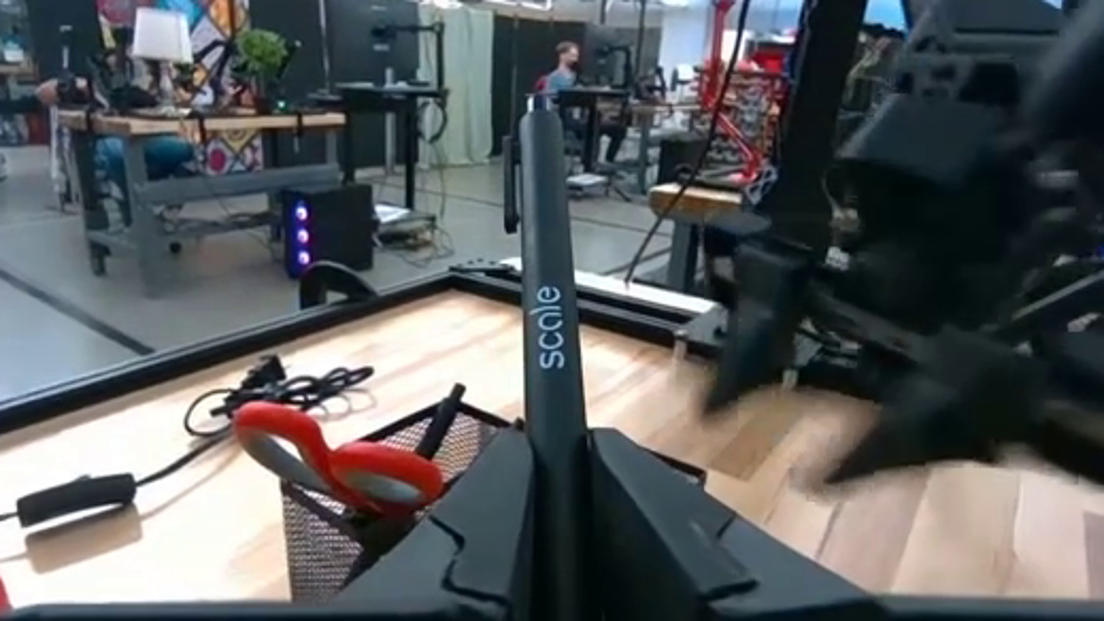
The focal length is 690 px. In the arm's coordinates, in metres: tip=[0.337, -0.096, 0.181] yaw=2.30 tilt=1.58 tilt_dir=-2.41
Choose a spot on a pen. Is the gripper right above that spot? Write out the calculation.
Pen: pixel (539, 383)
Going straight down, the gripper lands at: (568, 465)
Error right in the picture ≈ -0.006 m
Error up in the picture ≈ 0.004 m
Picture right, in the arm's axes = (cos(yaw), sin(yaw)) = (cos(2.30), sin(2.30)) = (-0.666, 0.746)
Picture up, in the arm's axes = (-sin(yaw), cos(yaw)) = (-0.746, -0.666)
Move = error right · picture right + error up · picture up = -0.006 · (-0.666, 0.746) + 0.004 · (-0.746, -0.666) = (0.001, -0.007) m
Goal = tip + move = (0.337, -0.096) + (0.001, -0.007) = (0.338, -0.103) m
Distance to move = √(0.001² + (-0.007)²) = 0.007 m
Lined up (within 0.02 m)? 0.007 < 0.02, so yes
